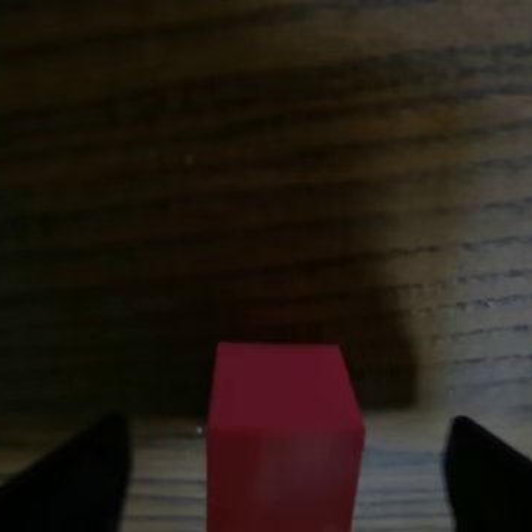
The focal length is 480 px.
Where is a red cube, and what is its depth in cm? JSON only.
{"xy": [285, 421], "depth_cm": 7.6}
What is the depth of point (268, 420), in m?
0.08
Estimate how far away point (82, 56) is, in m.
0.08
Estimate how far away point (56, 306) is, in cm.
9.5
